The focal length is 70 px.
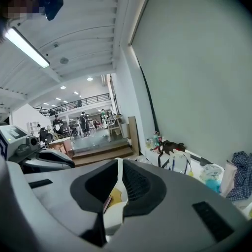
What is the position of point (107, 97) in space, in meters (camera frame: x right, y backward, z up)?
(-1.311, -5.054, 2.077)

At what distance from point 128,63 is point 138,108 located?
90.1cm

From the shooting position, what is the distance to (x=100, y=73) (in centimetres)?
205.4

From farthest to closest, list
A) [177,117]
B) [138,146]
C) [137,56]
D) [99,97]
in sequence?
1. [99,97]
2. [138,146]
3. [137,56]
4. [177,117]

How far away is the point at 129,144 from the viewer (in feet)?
7.605

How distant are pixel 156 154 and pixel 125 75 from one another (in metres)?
1.664

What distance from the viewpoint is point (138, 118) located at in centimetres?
142.6

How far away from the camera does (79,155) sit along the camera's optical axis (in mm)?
1955

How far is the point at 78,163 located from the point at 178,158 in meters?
2.231

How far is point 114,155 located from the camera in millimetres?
1903

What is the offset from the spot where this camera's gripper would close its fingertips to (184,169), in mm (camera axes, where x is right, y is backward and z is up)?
(599, -472, -370)

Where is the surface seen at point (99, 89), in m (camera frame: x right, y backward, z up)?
(-1.927, -4.895, 2.682)

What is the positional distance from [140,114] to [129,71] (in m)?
0.837

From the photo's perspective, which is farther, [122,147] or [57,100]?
[57,100]

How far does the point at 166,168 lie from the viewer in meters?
0.830

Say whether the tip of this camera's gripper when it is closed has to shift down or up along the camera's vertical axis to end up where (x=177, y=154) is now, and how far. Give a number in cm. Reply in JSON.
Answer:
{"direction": "down", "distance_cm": 24.7}

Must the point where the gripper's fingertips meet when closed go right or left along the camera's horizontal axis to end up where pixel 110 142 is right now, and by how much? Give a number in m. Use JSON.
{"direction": "left", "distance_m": 0.513}

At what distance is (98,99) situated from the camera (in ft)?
16.161

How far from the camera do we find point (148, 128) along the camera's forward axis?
1.343m

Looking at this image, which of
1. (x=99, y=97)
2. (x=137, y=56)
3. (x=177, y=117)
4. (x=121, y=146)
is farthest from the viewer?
(x=99, y=97)

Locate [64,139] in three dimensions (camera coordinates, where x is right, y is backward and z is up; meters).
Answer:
(-1.956, -1.920, -0.443)

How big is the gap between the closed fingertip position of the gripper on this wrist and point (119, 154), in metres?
1.933

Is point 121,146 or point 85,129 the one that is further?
point 85,129

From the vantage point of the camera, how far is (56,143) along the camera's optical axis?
1727mm

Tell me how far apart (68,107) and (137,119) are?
555.5cm

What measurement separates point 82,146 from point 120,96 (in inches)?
91.42

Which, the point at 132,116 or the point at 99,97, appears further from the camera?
the point at 99,97
